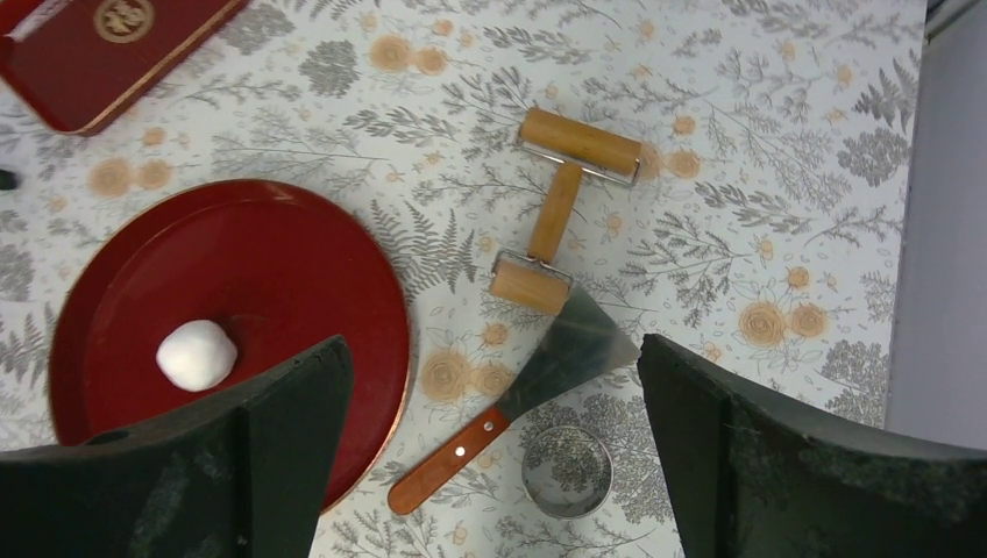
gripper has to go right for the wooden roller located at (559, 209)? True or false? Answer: true
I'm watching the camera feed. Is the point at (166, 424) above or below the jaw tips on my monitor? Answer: below
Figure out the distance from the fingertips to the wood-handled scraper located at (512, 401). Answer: approximately 28.5cm
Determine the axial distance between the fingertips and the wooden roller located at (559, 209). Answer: approximately 24.3cm
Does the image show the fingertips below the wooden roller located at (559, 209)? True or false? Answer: true
